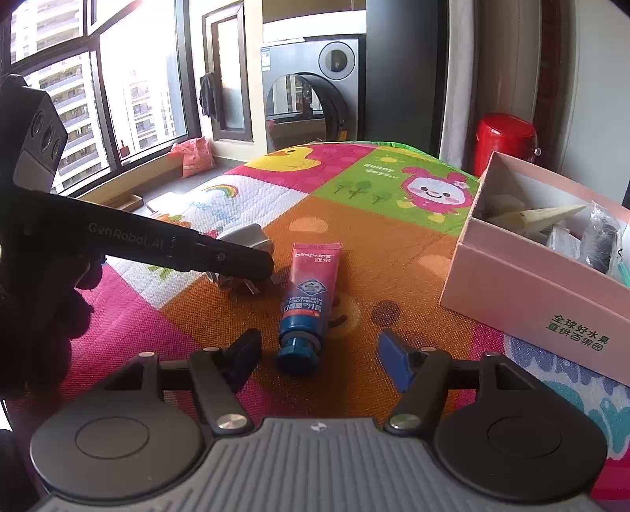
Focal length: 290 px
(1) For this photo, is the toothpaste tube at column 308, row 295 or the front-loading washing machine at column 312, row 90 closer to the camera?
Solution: the toothpaste tube
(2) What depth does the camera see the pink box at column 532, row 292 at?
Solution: 13.5 centimeters
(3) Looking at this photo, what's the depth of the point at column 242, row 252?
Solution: 14.9 centimeters
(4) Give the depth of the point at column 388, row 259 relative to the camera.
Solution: 22.5 centimeters
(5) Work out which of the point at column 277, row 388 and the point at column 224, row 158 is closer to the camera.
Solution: the point at column 277, row 388
